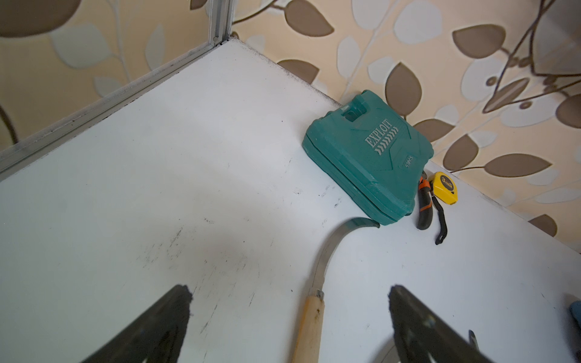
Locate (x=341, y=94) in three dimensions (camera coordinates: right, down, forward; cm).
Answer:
(12.9, -20.1, 50.2)

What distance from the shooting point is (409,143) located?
39.0cm

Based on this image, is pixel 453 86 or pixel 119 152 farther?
pixel 453 86

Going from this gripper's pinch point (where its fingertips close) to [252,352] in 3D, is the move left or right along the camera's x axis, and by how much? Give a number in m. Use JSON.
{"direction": "left", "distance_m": 0.034}

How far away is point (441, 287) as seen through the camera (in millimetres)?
307

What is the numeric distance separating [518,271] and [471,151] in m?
0.257

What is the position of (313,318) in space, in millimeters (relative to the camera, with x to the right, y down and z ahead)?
(24, 127, 200)

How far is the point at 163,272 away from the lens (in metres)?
0.190

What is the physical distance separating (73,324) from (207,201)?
135 millimetres

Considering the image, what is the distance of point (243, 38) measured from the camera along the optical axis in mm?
491

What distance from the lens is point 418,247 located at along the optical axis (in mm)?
332

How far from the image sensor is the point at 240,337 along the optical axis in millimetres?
186

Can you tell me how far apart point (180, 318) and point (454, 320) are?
36.4cm

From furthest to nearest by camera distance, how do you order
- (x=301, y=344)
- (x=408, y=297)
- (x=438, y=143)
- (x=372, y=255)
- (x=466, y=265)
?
(x=438, y=143)
(x=466, y=265)
(x=372, y=255)
(x=301, y=344)
(x=408, y=297)

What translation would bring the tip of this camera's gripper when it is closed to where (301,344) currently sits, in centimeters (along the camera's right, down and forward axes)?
(1.1, 9.2, 9.3)

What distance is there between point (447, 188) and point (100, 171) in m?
0.564

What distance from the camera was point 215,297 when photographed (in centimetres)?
19.5

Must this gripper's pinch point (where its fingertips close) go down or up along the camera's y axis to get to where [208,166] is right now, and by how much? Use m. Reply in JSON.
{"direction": "up", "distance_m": 0.068}

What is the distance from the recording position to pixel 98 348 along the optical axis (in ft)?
0.496

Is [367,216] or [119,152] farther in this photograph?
[367,216]

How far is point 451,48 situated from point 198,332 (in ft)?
1.865

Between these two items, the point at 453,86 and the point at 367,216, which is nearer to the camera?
the point at 367,216

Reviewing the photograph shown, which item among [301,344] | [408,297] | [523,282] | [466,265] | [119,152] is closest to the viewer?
[408,297]

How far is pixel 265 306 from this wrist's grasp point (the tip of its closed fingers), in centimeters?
13.3

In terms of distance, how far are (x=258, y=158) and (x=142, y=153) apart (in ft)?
0.469

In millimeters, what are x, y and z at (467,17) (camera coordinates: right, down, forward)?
(310, -266, 353)

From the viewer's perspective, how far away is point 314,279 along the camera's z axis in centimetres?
23.6
